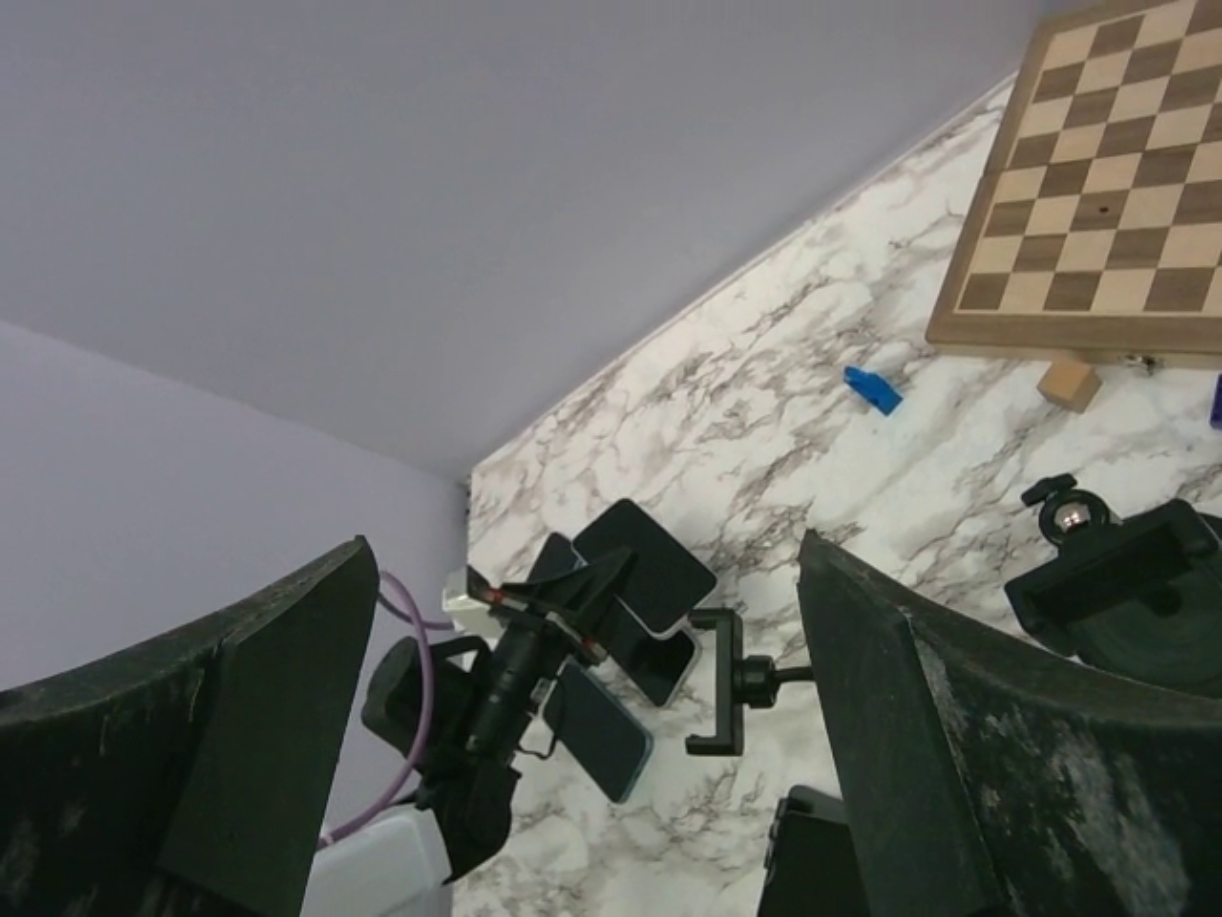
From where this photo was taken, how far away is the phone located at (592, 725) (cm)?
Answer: 72
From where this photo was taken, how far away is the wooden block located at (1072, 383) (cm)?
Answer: 48
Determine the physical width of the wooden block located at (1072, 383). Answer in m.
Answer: 0.03
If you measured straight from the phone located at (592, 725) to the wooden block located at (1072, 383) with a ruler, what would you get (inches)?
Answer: 20
